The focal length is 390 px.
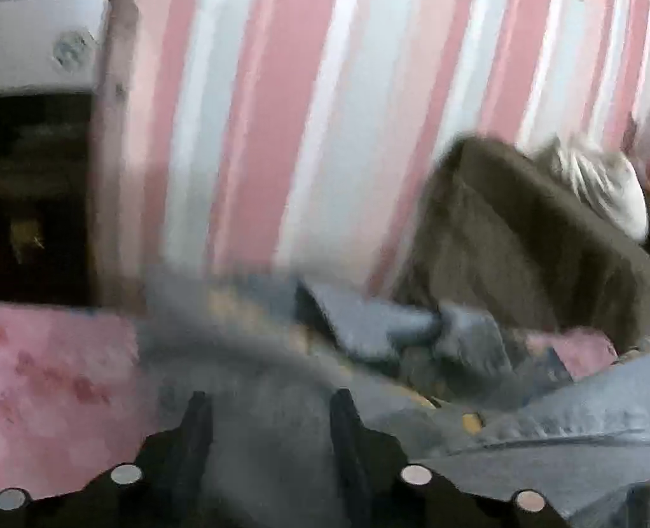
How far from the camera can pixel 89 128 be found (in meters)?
0.333

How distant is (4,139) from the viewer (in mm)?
298

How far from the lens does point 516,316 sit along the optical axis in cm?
64.7

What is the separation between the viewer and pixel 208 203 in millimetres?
747

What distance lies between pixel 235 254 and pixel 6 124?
0.565 metres

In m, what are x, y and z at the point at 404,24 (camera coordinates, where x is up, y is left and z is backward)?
(0.477, -0.172, -0.669)

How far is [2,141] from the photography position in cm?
29.8

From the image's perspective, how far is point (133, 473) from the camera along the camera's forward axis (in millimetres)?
66

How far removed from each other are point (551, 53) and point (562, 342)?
76.9 cm

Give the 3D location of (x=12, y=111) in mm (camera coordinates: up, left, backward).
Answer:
(170, 308, -285)

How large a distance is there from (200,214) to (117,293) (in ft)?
0.876

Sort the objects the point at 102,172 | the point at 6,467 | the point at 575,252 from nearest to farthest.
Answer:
the point at 6,467 < the point at 102,172 < the point at 575,252

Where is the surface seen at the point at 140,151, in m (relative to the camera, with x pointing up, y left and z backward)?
(0.217, 0.334, -0.652)

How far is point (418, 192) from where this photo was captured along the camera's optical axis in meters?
0.872

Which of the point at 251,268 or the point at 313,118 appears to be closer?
the point at 313,118

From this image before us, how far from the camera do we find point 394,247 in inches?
36.66

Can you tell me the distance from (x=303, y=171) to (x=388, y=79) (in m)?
0.260

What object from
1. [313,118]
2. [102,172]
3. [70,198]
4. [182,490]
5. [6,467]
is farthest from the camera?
[313,118]

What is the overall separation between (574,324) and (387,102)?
0.536m

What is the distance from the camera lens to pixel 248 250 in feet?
2.717

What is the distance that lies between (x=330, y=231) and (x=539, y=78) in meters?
0.677

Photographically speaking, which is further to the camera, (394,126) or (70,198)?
(394,126)
